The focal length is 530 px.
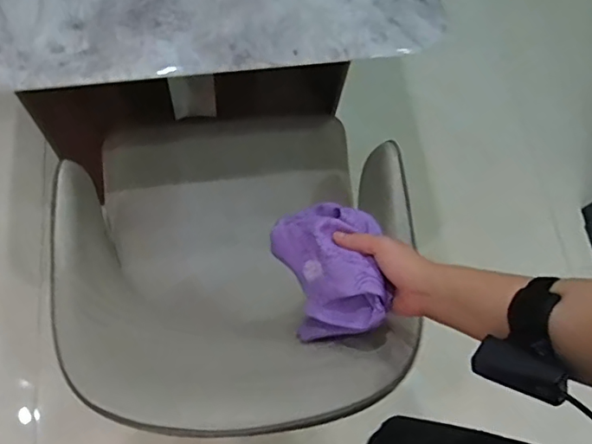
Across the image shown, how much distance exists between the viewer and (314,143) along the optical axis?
3.898 feet

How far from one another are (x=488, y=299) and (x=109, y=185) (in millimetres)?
846

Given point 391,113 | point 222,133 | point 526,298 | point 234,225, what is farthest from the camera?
point 391,113

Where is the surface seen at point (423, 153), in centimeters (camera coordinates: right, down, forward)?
(40.7, -22.0, 175.6)

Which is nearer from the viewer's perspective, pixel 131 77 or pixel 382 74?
pixel 131 77

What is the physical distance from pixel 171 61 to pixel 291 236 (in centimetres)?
37.2

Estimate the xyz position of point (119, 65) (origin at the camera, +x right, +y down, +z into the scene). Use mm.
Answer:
(-282, -250, 820)

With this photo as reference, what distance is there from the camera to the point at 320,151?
1190 millimetres

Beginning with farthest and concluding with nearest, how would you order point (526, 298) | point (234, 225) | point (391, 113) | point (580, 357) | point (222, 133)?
1. point (391, 113)
2. point (222, 133)
3. point (234, 225)
4. point (526, 298)
5. point (580, 357)

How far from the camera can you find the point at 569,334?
0.447m

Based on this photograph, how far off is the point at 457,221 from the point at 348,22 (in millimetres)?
995

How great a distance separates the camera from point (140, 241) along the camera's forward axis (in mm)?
1046

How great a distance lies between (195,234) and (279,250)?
39.9 centimetres

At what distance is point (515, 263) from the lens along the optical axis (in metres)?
1.715

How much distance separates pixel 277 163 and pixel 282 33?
348mm

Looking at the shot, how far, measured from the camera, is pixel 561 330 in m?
0.455

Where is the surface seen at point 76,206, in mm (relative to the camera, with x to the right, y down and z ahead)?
(-359, -26, 834)

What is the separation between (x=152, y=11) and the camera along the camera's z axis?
2.839 ft

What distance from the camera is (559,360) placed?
459 mm

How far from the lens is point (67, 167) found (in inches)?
33.46

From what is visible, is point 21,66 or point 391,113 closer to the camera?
point 21,66

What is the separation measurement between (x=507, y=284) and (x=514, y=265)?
129.8cm

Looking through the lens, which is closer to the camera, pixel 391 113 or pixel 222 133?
pixel 222 133
